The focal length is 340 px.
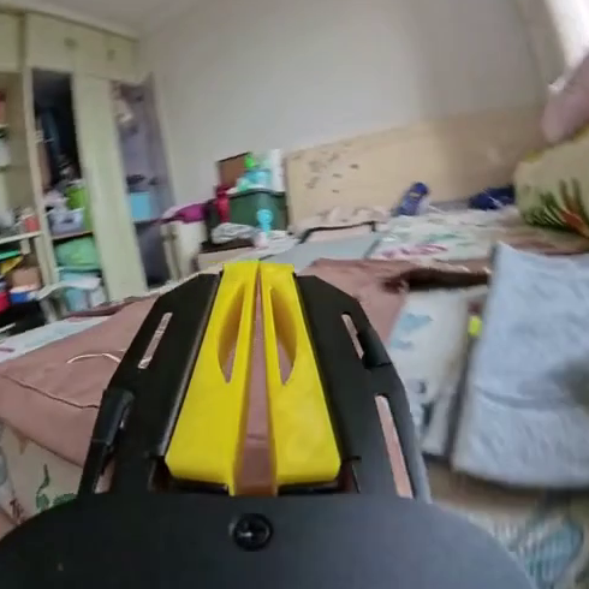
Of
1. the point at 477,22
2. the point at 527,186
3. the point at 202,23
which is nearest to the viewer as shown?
the point at 527,186

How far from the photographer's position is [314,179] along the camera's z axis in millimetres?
3845

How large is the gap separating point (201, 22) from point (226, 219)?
3.09 meters

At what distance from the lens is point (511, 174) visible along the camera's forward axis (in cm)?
290.9

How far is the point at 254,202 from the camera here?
3.66 m

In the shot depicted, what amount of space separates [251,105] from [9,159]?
338.4 cm

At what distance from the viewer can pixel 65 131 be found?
11.881 feet

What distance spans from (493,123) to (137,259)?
15.822 ft

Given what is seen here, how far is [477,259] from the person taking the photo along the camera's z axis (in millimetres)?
1097

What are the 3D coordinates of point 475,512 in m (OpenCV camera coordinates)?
(0.150, 0.176, 0.225)

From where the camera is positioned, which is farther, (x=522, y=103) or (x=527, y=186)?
(x=522, y=103)

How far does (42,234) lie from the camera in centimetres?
330.2

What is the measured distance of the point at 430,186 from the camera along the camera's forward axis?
3307mm

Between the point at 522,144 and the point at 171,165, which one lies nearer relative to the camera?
the point at 522,144

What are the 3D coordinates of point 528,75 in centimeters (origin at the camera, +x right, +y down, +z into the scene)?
(249.0, -217.2, 260.1)

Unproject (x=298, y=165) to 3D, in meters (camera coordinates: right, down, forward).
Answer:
(0.071, -1.547, 3.899)

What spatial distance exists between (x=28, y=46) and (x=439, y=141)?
5154 millimetres

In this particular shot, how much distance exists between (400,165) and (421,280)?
9.440 ft

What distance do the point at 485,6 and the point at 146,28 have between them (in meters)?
4.94

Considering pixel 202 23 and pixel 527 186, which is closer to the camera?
pixel 527 186

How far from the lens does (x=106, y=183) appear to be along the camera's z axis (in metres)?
4.05

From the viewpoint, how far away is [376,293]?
0.89 m

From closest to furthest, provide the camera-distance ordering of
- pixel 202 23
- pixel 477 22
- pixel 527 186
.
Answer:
pixel 527 186 < pixel 477 22 < pixel 202 23
